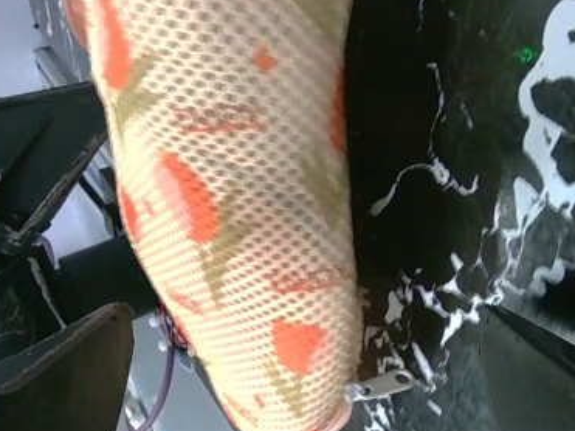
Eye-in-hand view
**Could you estimate how far the bag at pixel (242, 138) is from the camera? (Unit: centimetres)
(Use "None" if it's out of view.)**
15 cm

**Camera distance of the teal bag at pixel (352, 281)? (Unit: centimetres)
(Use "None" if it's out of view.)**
None

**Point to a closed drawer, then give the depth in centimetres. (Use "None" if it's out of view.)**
None

